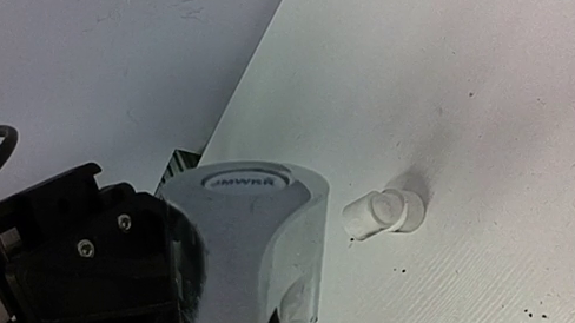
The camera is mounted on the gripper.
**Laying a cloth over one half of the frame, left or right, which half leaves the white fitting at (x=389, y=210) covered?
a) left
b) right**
b)

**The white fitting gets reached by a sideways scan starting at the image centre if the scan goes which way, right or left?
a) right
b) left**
a)

